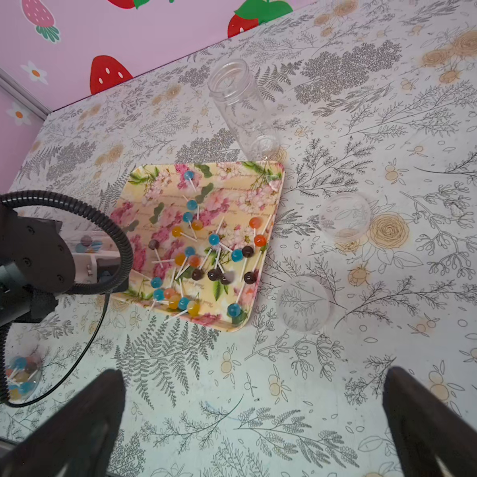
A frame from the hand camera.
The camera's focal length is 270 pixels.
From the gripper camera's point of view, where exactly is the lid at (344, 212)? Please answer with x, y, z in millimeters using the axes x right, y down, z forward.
(109, -23, 313)
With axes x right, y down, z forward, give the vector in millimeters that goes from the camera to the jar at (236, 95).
(-17, -147, 303)
